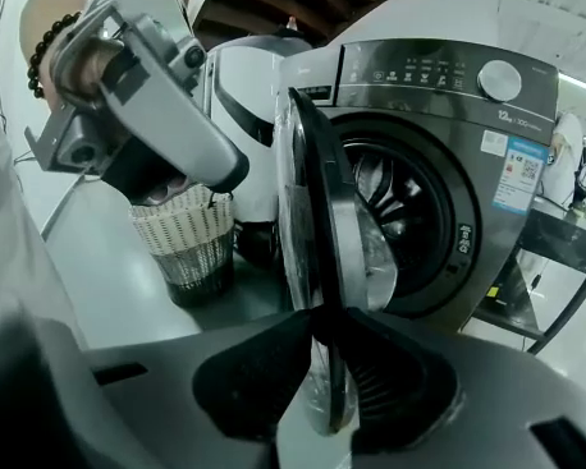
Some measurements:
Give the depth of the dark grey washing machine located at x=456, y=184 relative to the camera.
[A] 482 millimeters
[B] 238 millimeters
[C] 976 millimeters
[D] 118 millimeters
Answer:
[B] 238 millimeters
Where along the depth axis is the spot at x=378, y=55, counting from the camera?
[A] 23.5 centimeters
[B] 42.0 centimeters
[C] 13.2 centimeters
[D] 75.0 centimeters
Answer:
[A] 23.5 centimeters
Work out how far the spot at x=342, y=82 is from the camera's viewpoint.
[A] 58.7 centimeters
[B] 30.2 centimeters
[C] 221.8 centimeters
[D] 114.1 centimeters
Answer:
[B] 30.2 centimeters
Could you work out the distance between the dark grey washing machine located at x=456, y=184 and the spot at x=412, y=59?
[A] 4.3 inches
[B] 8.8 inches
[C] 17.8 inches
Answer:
[B] 8.8 inches
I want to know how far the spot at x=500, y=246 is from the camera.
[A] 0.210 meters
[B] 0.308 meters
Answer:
[A] 0.210 meters
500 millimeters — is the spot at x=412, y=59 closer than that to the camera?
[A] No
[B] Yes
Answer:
[B] Yes
